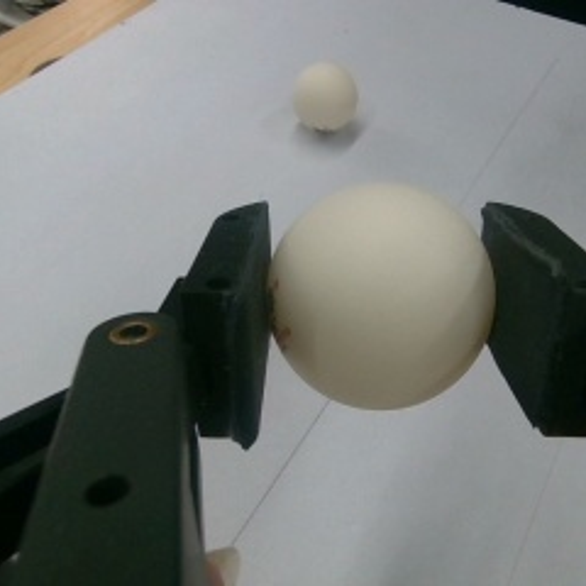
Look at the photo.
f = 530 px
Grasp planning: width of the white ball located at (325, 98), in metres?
0.037 metres
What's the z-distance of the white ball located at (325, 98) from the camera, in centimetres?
30.5 centimetres
